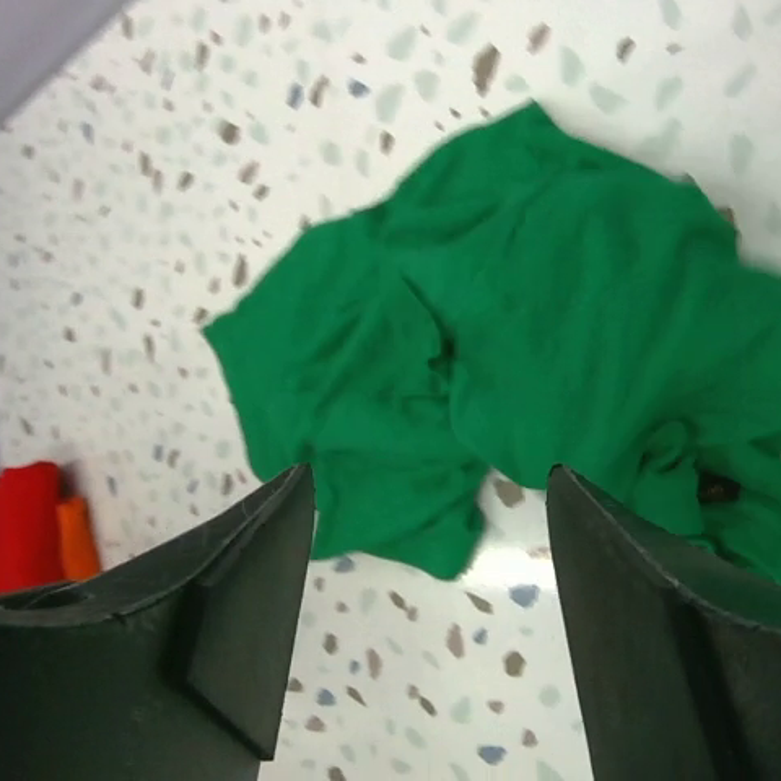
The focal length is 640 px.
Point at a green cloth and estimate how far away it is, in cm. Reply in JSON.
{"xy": [545, 305], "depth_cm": 25.9}
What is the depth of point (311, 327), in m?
0.42
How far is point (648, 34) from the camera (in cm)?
29.2
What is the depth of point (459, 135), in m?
0.35
